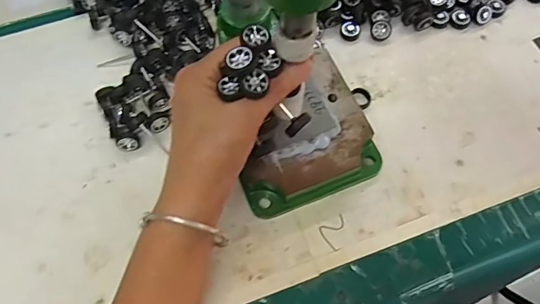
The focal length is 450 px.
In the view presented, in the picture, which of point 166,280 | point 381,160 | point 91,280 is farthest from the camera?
point 381,160

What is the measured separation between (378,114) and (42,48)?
1.077 feet

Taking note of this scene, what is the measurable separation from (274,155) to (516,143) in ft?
0.705

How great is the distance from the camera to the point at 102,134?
1.318 ft

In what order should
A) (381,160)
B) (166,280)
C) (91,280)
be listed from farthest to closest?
(381,160) → (91,280) → (166,280)

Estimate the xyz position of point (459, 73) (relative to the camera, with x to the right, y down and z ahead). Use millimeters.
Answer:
(176, -73, 421)

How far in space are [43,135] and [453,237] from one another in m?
0.357

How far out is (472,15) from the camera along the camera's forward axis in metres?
0.442

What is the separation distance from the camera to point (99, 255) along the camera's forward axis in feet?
1.182

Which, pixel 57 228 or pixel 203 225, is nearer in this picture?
pixel 203 225

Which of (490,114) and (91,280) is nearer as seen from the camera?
(91,280)

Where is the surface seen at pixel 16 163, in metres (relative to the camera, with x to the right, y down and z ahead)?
(-0.218, 0.010, 0.385)

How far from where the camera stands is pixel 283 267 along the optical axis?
358mm

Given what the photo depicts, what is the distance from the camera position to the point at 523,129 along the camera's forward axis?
1.331 ft

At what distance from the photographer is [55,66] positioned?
1.394 feet

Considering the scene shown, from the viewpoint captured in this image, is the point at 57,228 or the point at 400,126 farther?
the point at 400,126

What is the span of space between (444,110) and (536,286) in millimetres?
910

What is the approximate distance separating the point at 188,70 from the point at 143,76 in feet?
0.422

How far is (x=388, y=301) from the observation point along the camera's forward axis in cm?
35.3

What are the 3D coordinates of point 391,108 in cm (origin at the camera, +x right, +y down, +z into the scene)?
(11.1, -4.0, 41.3)

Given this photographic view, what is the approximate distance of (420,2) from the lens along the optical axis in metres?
0.436

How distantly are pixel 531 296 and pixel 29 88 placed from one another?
1.168 metres

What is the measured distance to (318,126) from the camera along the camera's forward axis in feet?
1.192
